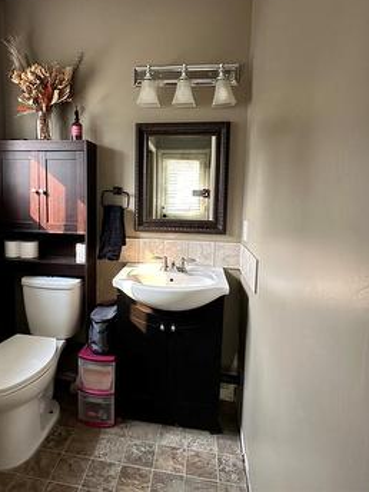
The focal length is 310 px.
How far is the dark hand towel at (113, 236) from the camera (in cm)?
199.9
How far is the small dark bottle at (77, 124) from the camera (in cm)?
192.3
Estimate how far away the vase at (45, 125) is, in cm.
197.8
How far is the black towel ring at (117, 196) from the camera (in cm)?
204.1
